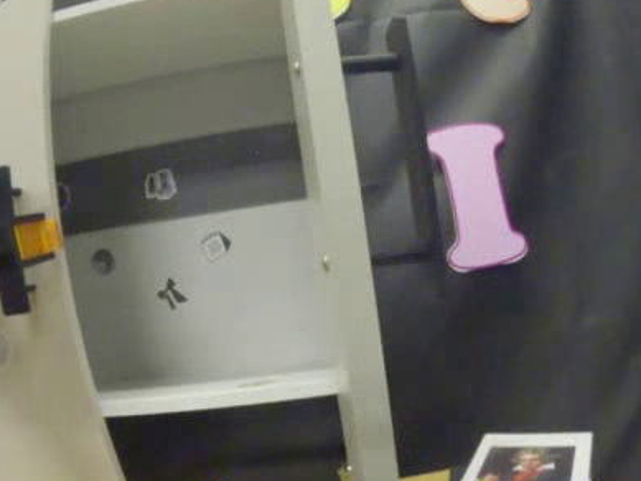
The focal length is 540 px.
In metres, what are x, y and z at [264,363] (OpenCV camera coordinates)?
(-0.077, 0.186, 0.692)

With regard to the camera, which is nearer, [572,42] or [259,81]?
[259,81]

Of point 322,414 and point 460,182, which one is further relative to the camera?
point 460,182

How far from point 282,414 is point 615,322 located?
2.321ft

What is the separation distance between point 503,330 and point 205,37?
2.521ft

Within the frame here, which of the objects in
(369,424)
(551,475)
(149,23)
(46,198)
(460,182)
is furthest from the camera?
(460,182)

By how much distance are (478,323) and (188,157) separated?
61.8 cm

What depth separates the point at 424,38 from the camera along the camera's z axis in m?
0.945

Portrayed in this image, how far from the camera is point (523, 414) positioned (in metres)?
0.956

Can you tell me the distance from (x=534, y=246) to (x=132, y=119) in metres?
0.742

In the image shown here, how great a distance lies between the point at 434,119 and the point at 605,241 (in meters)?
0.434

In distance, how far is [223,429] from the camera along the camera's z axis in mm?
713

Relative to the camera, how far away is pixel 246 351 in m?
0.692

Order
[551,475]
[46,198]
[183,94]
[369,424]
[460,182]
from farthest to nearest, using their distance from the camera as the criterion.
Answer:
[460,182], [183,94], [551,475], [46,198], [369,424]

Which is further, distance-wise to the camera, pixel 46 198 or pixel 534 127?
pixel 534 127

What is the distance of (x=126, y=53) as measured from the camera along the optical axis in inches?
22.78

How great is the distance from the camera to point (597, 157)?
0.939 meters

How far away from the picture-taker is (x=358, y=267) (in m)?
0.192

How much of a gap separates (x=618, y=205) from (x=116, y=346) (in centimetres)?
94.9

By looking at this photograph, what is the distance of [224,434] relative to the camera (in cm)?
71.2

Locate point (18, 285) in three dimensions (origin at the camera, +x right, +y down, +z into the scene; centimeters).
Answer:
(-26.4, 3.8, 40.8)

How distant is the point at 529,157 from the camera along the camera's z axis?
3.089ft

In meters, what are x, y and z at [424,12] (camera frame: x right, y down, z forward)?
(0.199, -0.521, 0.954)
